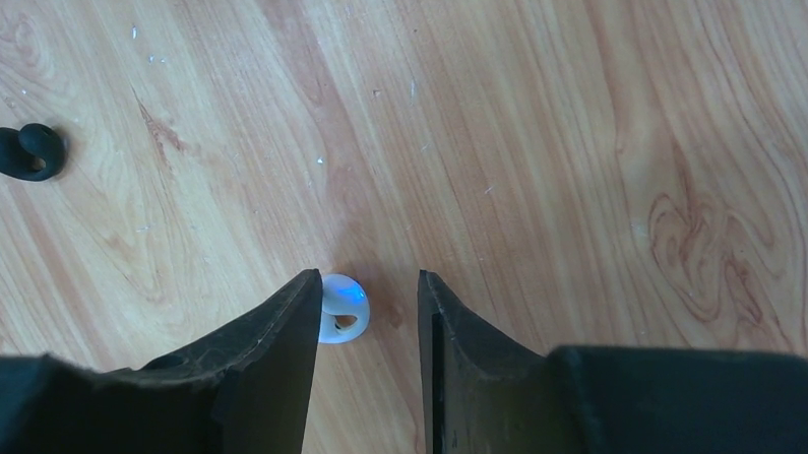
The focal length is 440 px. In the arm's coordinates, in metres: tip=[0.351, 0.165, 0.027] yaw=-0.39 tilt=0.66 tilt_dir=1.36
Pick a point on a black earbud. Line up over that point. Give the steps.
Black earbud: at (25, 153)
Going straight down, the gripper lands at: (371, 270)
Error right in the image ≈ -0.138 m
Error up in the image ≈ 0.044 m
Image right, in the arm's axes = (cos(yaw), sin(yaw)) = (cos(-0.39), sin(-0.39)) = (0.925, -0.380)
Image up, in the arm's axes = (-sin(yaw), cos(yaw)) = (0.380, 0.925)
Move = error right × image right + error up × image up = -0.138 × (0.925, -0.380) + 0.044 × (0.380, 0.925) = (-0.111, 0.093) m
Target = tip + move = (0.351, 0.165) + (-0.111, 0.093) = (0.240, 0.258) m
Length of the move = √((-0.111)² + 0.093²) = 0.145 m
Lined up before the move (within 0.02 m)? 0.145 ≥ 0.02, so no
